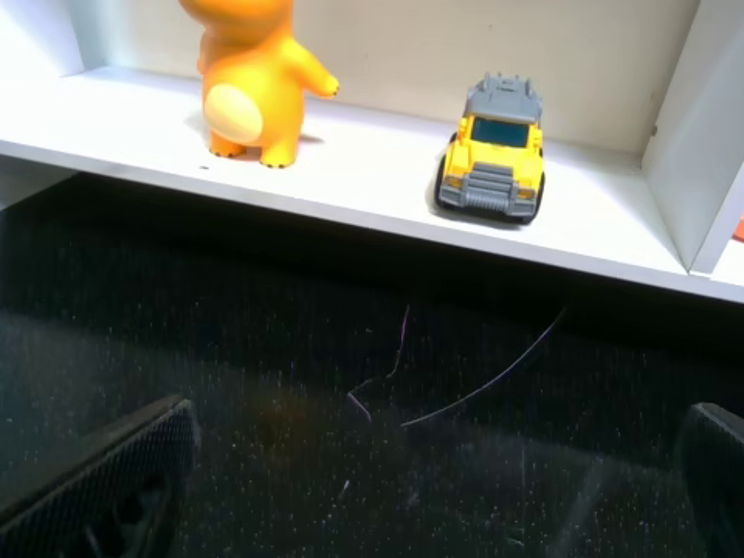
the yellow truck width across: 55mm
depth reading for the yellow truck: 287mm
